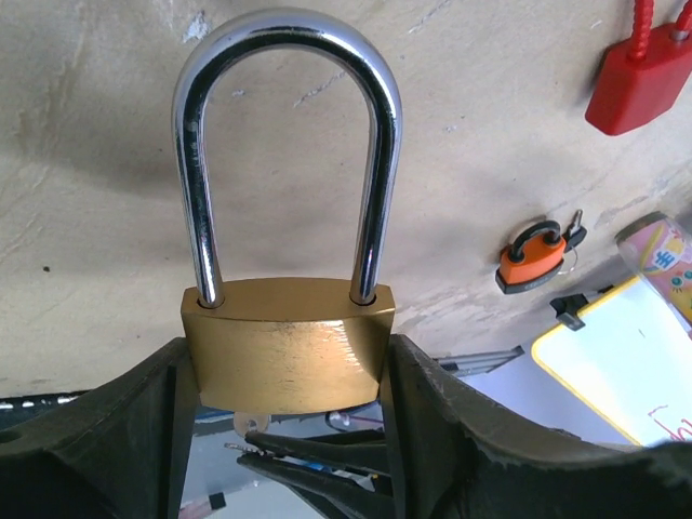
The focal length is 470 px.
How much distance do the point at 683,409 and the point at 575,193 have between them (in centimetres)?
36.9

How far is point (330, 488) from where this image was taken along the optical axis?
0.188m

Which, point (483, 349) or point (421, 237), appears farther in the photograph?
point (483, 349)

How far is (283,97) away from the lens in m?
0.138

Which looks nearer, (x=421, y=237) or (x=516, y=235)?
(x=421, y=237)

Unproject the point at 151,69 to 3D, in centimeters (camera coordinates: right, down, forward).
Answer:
(-4.9, -4.7, 11.3)

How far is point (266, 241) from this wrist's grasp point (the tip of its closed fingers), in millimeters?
67

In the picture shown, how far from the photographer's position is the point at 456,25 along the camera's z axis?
0.141m

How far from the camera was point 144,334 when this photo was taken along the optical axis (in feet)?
0.757

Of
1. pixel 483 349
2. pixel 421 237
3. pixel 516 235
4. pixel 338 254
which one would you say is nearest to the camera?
pixel 338 254

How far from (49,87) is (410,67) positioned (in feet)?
0.335

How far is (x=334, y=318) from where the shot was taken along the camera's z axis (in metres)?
0.120

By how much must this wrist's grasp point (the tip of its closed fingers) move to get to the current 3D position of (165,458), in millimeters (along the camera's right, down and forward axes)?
(-23, 17, -49)

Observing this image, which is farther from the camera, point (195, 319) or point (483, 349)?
point (483, 349)

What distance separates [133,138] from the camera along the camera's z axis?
128 millimetres

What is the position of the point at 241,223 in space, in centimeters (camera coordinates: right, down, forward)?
(-4.2, -1.4, 18.3)

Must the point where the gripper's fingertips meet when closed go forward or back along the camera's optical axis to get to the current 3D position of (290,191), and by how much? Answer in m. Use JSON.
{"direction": "forward", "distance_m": 0.031}

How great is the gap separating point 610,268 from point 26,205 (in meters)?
0.517

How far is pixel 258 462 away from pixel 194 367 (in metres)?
0.097

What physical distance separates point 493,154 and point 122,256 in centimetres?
16.4

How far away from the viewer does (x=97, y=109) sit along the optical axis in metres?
0.116

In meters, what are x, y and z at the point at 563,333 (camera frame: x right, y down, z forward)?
(0.234, 0.080, 0.513)

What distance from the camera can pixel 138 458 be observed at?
0.274 feet

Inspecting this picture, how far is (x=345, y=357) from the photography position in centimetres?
12.7

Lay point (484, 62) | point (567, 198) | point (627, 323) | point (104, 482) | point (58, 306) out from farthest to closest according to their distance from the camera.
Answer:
1. point (627, 323)
2. point (567, 198)
3. point (58, 306)
4. point (484, 62)
5. point (104, 482)

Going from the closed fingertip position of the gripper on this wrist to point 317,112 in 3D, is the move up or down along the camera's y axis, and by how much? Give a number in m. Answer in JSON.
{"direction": "up", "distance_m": 0.073}

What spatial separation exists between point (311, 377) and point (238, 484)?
32.33 inches
